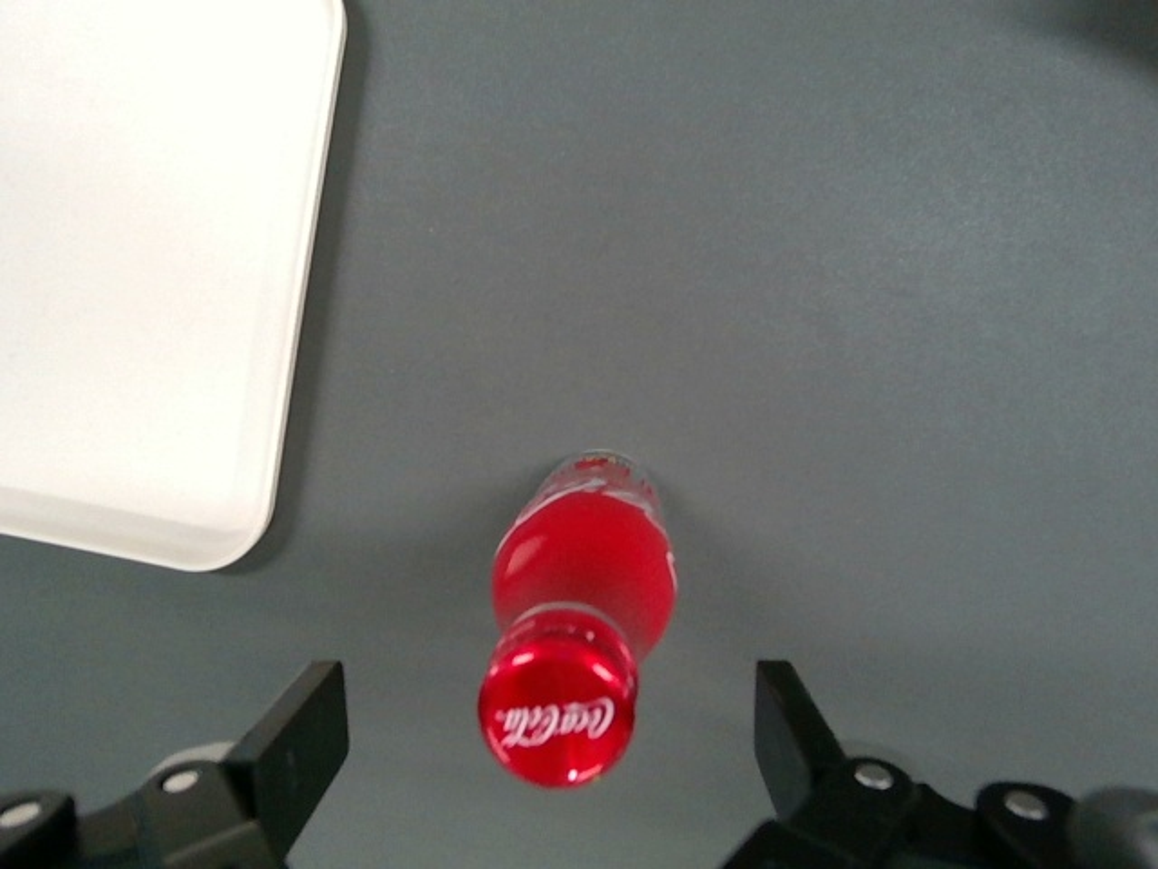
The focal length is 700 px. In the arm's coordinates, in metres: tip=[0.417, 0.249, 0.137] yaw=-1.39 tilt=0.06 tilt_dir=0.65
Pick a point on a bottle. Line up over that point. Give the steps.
Bottle: at (585, 565)
Going straight down, the gripper lands at: (544, 674)
Error right in the picture ≈ 0.009 m
Error up in the picture ≈ 0.023 m
Picture right, in the arm's axes = (cos(yaw), sin(yaw)) = (cos(-1.39), sin(-1.39)) = (0.180, -0.984)
Picture up, in the arm's axes = (-sin(yaw), cos(yaw)) = (0.984, 0.180)
Move = error right × picture right + error up × picture up = 0.009 × (0.180, -0.984) + 0.023 × (0.984, 0.180) = (0.024, -0.005) m
New position = tip + move = (0.417, 0.249) + (0.024, -0.005) = (0.441, 0.244) m
Distance to move = √(0.024² + (-0.005)²) = 0.025 m
Already lined up (within 0.02 m)? 0.025 ≥ 0.02, so no
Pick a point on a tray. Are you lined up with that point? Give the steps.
Tray: at (167, 125)
Going straight down, the gripper lands at: (544, 674)
Error right in the picture ≈ -0.171 m
Error up in the picture ≈ 0.179 m
Picture right, in the arm's axes = (cos(yaw), sin(yaw)) = (cos(-1.39), sin(-1.39)) = (0.180, -0.984)
Picture up, in the arm's axes = (-sin(yaw), cos(yaw)) = (0.984, 0.180)
Move = error right × picture right + error up × picture up = -0.171 × (0.180, -0.984) + 0.179 × (0.984, 0.180) = (0.145, 0.200) m
New position = tip + move = (0.417, 0.249) + (0.145, 0.200) = (0.562, 0.449) m
Distance to move = √(0.145² + 0.200²) = 0.247 m
Lined up (within 0.02 m)? 0.247 ≥ 0.02, so no
